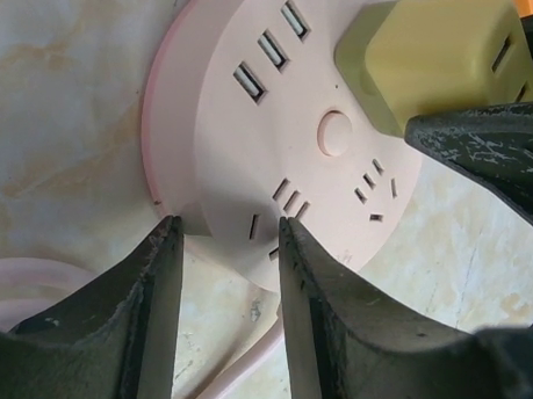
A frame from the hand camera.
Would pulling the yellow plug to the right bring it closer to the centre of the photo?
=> no
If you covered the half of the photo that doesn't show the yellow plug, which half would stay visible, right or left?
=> right
